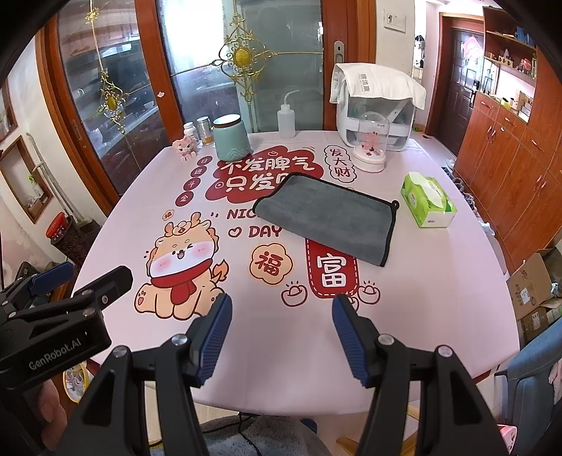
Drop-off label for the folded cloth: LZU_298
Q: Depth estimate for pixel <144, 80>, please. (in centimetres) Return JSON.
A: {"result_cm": 59.9}
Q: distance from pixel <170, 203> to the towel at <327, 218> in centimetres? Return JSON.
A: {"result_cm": 42.8}
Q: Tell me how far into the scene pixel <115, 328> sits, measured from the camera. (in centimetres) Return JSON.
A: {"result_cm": 32.2}
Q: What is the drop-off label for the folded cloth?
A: The drop-off label is LZU_298.
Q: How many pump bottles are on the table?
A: Just one
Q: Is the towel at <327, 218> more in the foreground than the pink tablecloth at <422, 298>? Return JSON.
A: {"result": false}
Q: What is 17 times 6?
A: It's 102
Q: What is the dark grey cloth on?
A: The dark grey cloth is on the pink table.
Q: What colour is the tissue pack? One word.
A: Green
